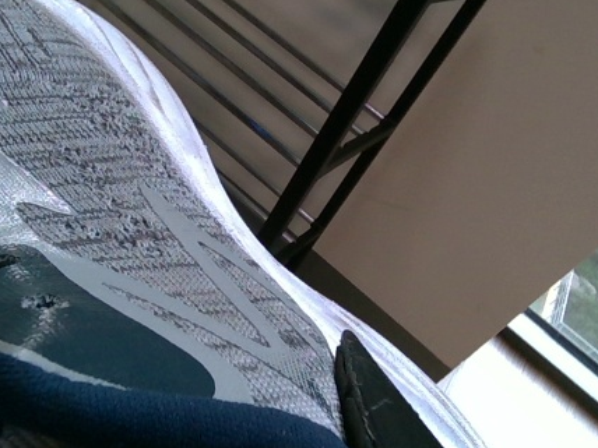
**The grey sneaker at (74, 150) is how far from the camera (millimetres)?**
115

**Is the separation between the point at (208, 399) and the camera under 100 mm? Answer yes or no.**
yes

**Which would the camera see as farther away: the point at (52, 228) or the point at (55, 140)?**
point at (55, 140)

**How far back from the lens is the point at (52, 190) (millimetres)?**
103

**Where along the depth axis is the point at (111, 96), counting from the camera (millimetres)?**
134

